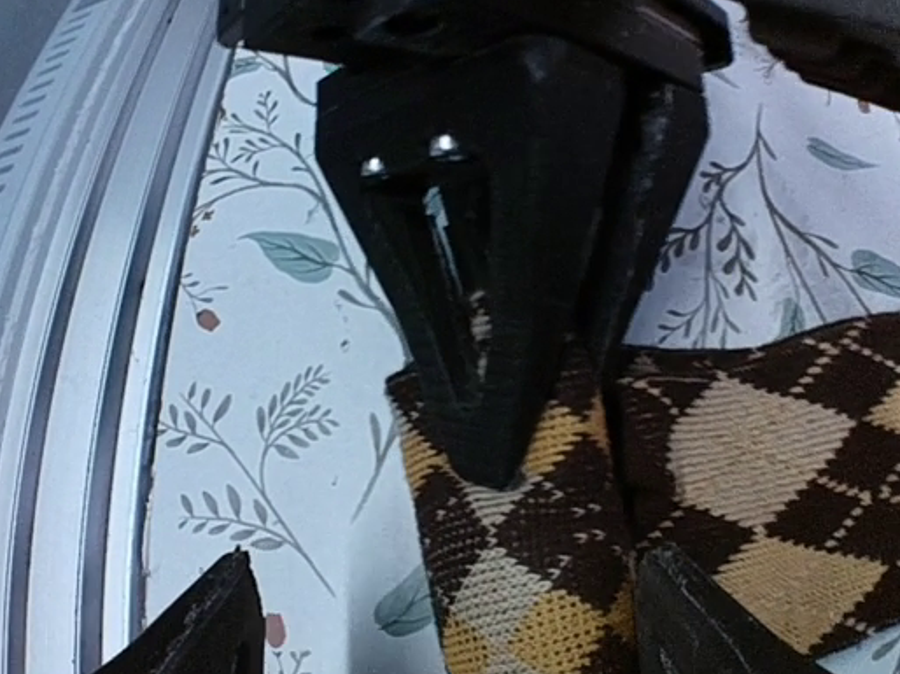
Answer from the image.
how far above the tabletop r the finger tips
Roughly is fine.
Approx. 0.03 meters

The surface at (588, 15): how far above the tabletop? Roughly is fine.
Approx. 0.08 meters

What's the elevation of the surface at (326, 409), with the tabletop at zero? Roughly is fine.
Approx. 0.00 meters

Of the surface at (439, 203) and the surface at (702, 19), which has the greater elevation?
The surface at (702, 19)

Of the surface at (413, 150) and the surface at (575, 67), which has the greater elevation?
The surface at (575, 67)

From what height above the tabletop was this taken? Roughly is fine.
Approx. 0.14 meters

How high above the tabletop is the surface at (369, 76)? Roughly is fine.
Approx. 0.06 meters

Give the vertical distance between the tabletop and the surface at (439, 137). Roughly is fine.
Approx. 0.07 meters

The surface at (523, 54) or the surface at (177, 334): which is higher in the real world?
The surface at (523, 54)

